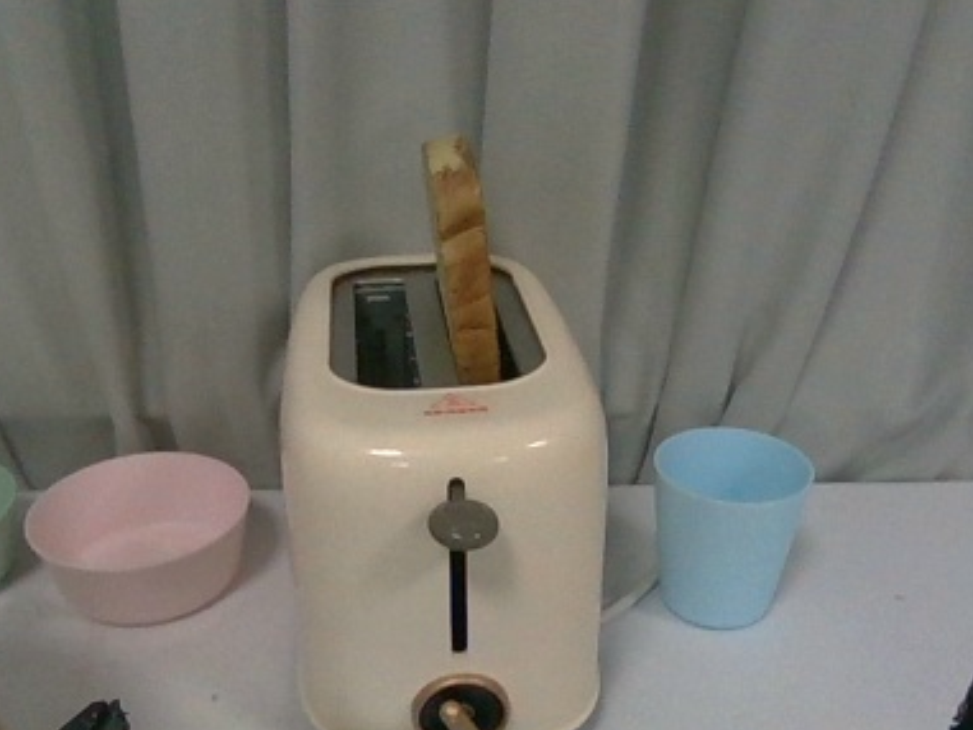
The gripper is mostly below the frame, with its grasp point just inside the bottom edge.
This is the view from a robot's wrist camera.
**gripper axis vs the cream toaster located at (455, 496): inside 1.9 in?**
nope

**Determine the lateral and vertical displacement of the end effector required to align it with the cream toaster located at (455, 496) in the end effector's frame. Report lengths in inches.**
The in-plane displacement from the gripper axis to the cream toaster located at (455, 496) amounts to 0.2 in to the right and 4.6 in down.

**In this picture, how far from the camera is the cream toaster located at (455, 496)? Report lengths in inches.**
The distance between the lens and the cream toaster located at (455, 496) is 14.3 in.

